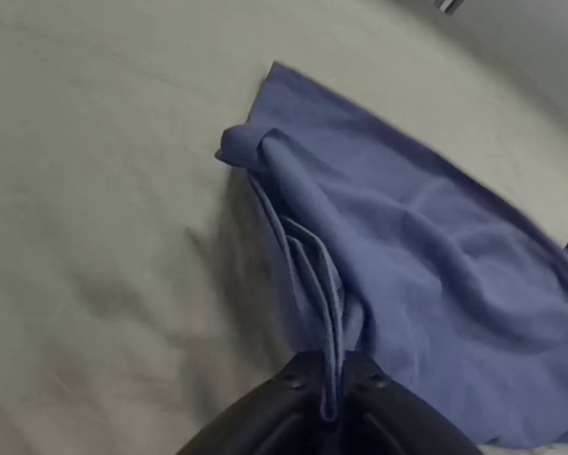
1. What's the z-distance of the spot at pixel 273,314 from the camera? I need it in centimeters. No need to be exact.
Approximately 20 cm.
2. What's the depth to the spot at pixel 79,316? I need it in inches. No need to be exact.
Roughly 6 in from the viewpoint.
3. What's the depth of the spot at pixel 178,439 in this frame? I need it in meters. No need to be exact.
0.15 m, roughly.
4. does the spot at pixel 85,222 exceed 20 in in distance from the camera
no
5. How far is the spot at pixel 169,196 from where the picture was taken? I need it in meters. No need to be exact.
It's roughly 0.21 m from the lens.
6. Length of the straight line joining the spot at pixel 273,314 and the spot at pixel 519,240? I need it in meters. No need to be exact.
My estimate is 0.27 m.
